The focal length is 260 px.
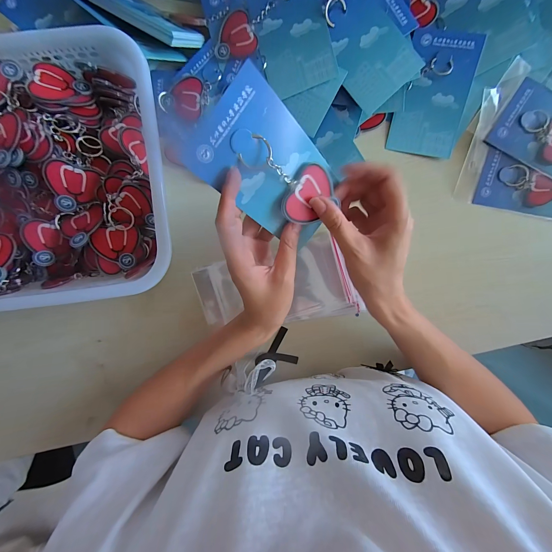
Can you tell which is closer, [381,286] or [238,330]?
[381,286]

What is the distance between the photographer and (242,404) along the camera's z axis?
242mm

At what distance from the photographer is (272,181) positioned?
0.213 meters

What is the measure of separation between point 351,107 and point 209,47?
190 millimetres

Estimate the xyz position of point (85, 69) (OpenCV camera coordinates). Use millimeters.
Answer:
(-194, -210, 262)

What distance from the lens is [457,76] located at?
1.014ft

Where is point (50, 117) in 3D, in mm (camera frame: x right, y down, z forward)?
(-236, -166, 269)

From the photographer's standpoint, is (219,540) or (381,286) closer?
(219,540)

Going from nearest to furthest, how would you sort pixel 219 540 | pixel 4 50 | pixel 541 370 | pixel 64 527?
pixel 219 540 < pixel 64 527 < pixel 4 50 < pixel 541 370

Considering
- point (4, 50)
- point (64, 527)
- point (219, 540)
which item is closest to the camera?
point (219, 540)

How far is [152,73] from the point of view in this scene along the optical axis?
1.089ft

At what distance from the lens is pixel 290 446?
0.657 ft

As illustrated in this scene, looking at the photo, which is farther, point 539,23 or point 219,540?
point 539,23

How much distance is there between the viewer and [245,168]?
200 mm

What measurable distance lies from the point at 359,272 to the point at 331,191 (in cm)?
7.7

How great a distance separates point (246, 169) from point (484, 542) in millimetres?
273

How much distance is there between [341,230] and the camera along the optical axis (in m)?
0.222

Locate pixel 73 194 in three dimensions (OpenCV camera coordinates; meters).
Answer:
(-0.224, -0.090, 0.284)

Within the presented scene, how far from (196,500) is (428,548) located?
0.143m

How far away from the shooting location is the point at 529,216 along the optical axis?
32.2 cm

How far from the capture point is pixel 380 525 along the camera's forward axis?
15.1 centimetres

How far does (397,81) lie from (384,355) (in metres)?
0.327

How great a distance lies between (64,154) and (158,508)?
1.140 ft
